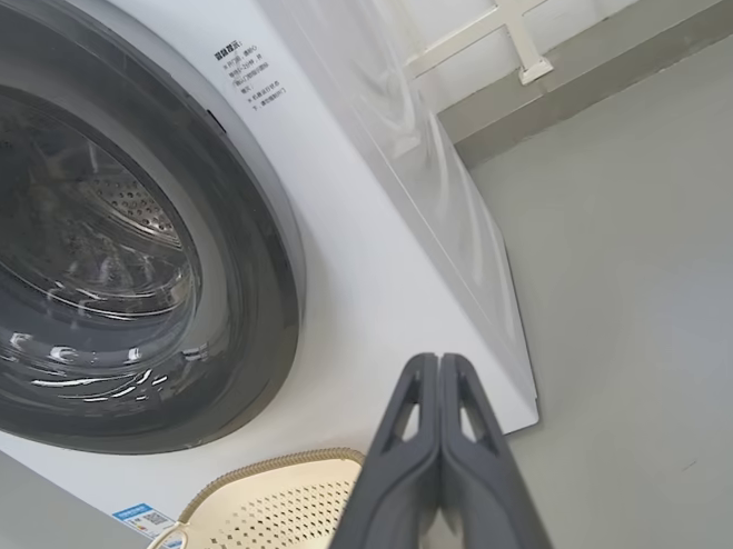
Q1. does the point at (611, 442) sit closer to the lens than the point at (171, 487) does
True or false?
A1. True

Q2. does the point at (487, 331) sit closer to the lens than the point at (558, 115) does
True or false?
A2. True

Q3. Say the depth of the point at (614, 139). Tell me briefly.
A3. The depth of the point at (614, 139) is 94.5 cm.

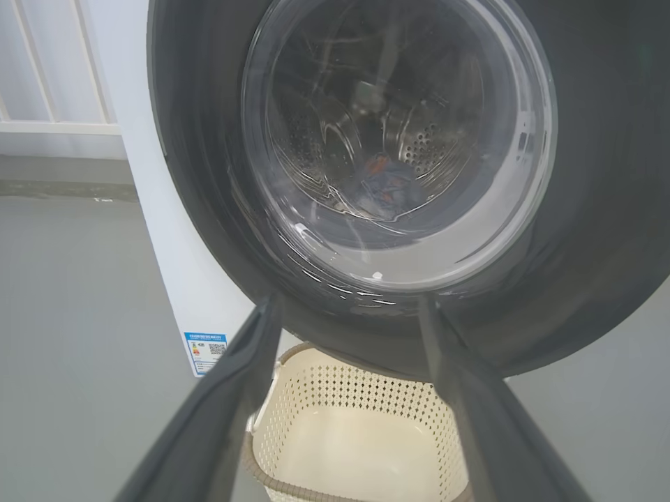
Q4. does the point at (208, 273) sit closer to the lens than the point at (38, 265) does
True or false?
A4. True

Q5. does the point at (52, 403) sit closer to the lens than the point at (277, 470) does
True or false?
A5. False

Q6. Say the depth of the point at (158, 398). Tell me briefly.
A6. The depth of the point at (158, 398) is 58.4 cm.

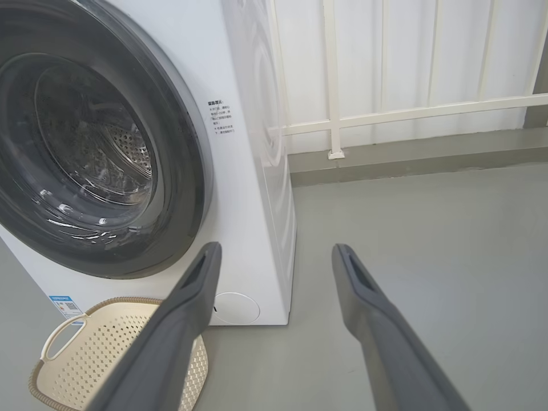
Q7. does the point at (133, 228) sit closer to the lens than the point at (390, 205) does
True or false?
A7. True

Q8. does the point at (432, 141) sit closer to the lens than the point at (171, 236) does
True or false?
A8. False

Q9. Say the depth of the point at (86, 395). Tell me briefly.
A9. The depth of the point at (86, 395) is 51.1 cm.

